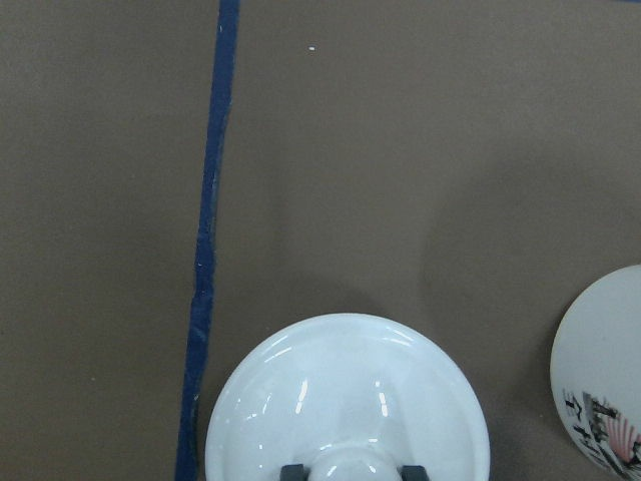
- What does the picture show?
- A glossy white round dish and part of a printed white disc on a brownish-grey surface with a blue strip running along it.
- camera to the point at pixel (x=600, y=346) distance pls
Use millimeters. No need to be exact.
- about 179 mm
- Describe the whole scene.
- The camera looks down on a plain brownish-grey surface with a dark blue strip running from top to bottom on the left. A shiny white round dish sits at the bottom, with a white rounded shape between two small dark parts at the image edge. At the right edge is part of another white round object, printed with dark lettering and a pinkish fan-shaped design.
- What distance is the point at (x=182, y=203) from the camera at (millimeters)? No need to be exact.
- about 212 mm
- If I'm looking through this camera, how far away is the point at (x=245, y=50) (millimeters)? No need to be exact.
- about 218 mm
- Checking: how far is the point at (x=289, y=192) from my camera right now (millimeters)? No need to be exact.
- about 214 mm
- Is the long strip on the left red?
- No, it's blue.
